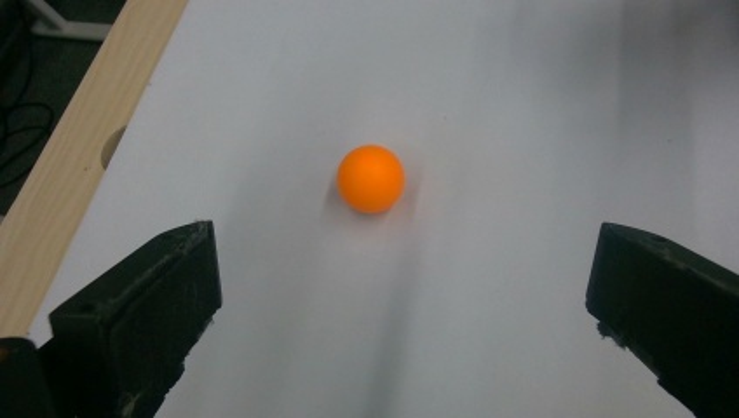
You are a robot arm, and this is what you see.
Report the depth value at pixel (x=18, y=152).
About 126.9 centimeters

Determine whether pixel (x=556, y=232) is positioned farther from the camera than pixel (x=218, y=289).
Yes

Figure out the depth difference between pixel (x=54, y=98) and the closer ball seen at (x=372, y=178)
About 112.0 centimeters

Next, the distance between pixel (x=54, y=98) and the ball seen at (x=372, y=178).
About 162.8 centimeters

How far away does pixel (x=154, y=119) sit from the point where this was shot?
About 31.1 centimeters

